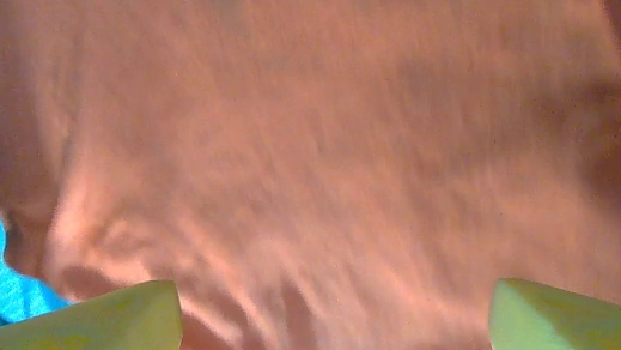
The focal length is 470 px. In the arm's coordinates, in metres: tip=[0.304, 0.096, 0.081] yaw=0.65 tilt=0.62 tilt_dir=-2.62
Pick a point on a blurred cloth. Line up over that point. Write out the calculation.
Blurred cloth: at (326, 77)
Spot straight below the gripper: (464, 168)
Error right in the picture ≈ -0.052 m
Error up in the picture ≈ 0.022 m
Picture right, in the arm's axes = (cos(yaw), sin(yaw)) = (cos(0.65), sin(0.65)) = (0.796, 0.605)
Picture up, in the arm's axes = (-sin(yaw), cos(yaw)) = (-0.605, 0.796)
Move = error right · picture right + error up · picture up = -0.052 · (0.796, 0.605) + 0.022 · (-0.605, 0.796) = (-0.055, -0.014) m
Goal = tip + move = (0.304, 0.096) + (-0.055, -0.014) = (0.249, 0.082) m
Length of the move = √((-0.055)² + (-0.014)²) = 0.057 m
Already lined up (within 0.02 m)? 0.057 ≥ 0.02, so no
